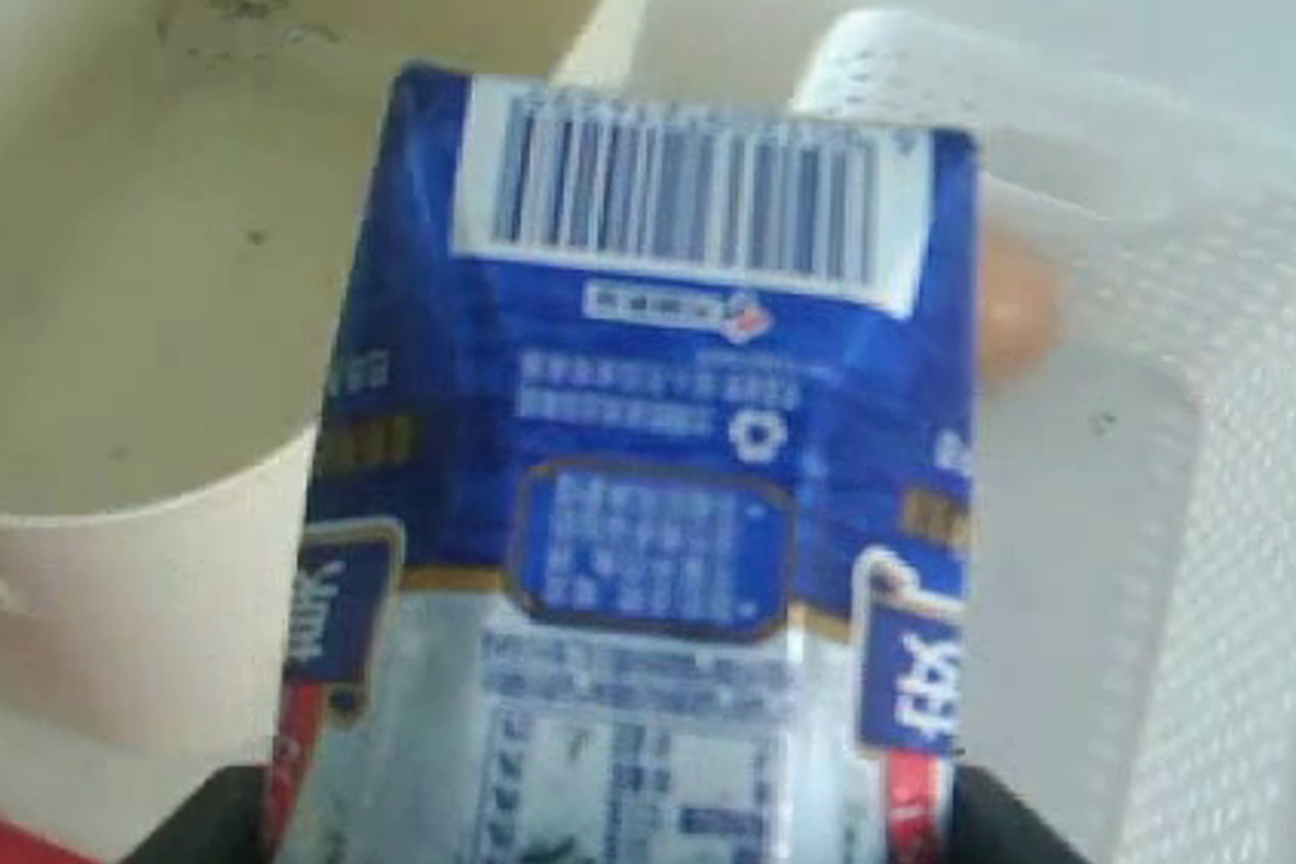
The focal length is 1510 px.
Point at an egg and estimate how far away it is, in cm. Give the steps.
Location: (1015, 277)
Endpoints: (1018, 237), (1018, 372)
Span in pixels = 372 - 237 = 135 px
Physical span: about 3.8 cm
Distance from the camera = focal length * physical span / span in pixels = 1510 * 3.8 / 135 = 42.5 cm
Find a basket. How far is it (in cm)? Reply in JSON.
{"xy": [1171, 476], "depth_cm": 41.6}
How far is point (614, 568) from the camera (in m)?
0.092
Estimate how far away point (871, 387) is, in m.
0.098
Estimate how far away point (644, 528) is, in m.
0.092
